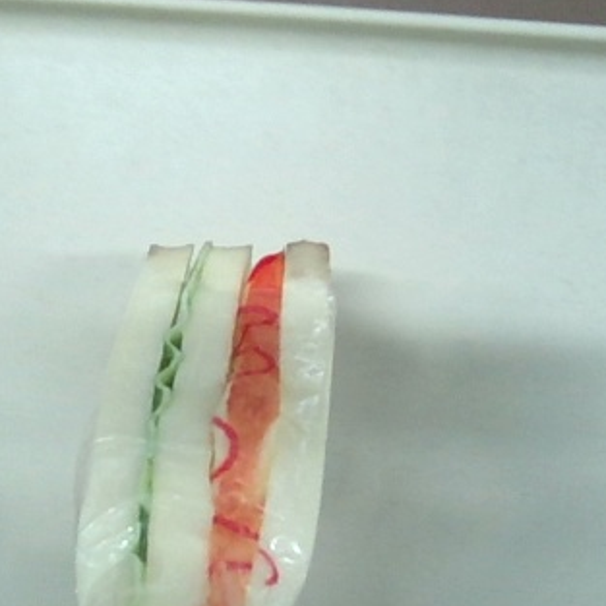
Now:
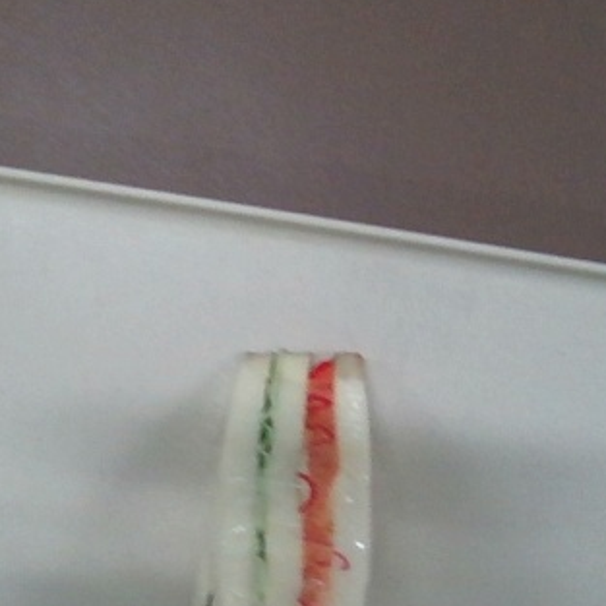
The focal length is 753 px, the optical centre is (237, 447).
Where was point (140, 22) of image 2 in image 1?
out of view
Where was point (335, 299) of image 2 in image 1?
[437, 130]
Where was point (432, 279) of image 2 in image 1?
[567, 92]
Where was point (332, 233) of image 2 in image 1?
[429, 39]
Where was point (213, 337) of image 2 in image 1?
[280, 196]
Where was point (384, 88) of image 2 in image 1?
out of view
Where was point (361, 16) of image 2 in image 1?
out of view
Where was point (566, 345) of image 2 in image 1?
out of view
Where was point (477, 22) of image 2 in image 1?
out of view
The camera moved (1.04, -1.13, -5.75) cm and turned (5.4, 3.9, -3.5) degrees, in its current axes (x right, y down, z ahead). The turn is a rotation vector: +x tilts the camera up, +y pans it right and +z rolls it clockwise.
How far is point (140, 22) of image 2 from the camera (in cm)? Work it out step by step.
In image 1: out of view, so can't triangulate
Estimated depth ≈ 26.7 cm
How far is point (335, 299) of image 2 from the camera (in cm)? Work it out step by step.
In image 1: (437, 130)
Lens distortion: small
With the camera's turn undone = (437, 130) rotated by (-5.4, -3.9, 3.5) degrees = (393, 225)
Disparity in y = 225 - 299 = -74 px
Pixels from centre = 225 - 447 = -222 px
Depth = (focal length × move down - pixels from centre × move ahead) / disparity = (753 × (-1.13) - (-222) × (-5.75)) / (-74) = (-850.89 - 1276.5) / (-74) = -2127.39 / (-74) = 28.7 cm
